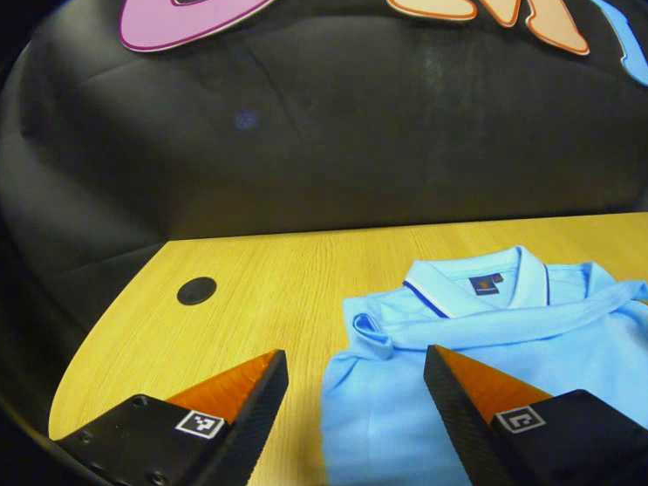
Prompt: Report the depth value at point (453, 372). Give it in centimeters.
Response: 10.6 cm

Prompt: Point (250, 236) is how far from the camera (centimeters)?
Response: 40.1 cm

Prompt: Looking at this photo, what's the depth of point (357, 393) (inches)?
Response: 6.9 in

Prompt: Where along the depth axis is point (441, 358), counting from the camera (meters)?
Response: 0.123 m

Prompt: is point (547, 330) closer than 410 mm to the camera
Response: Yes

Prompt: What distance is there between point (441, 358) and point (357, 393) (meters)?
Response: 0.085 m

